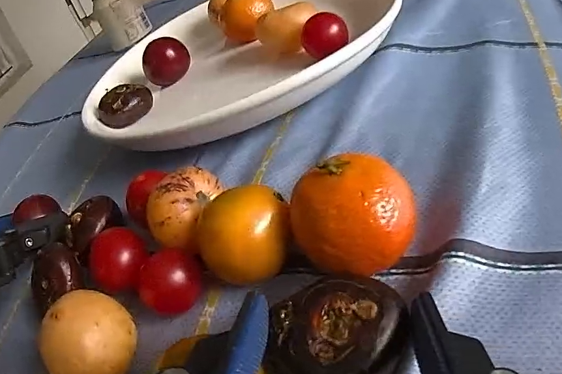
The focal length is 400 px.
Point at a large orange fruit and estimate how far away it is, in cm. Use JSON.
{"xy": [352, 206], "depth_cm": 13.1}
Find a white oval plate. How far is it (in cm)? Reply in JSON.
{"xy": [233, 88], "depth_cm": 26.5}
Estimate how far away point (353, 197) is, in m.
0.132
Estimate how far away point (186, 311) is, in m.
0.159
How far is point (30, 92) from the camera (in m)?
1.072
